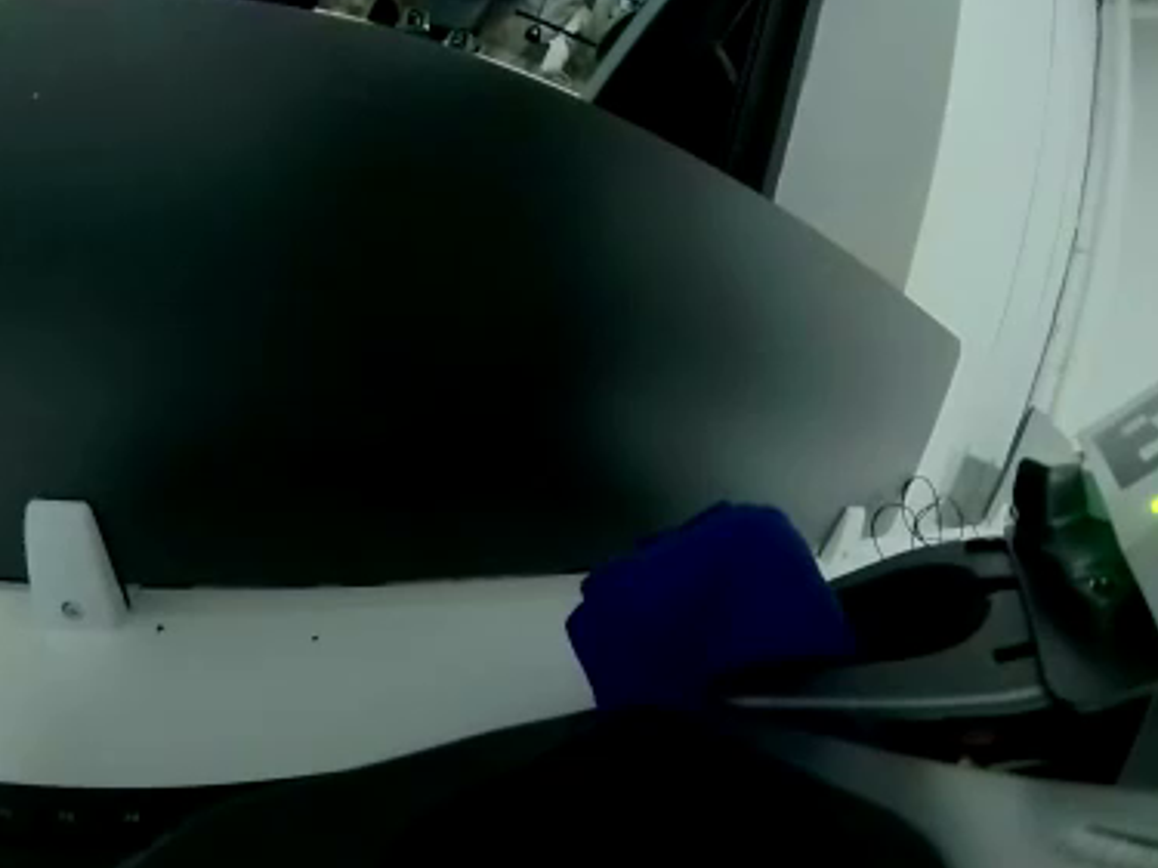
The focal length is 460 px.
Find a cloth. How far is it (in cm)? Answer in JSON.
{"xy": [705, 597], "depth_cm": 14.3}
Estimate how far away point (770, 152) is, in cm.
58.9
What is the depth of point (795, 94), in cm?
56.2
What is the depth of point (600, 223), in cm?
20.2
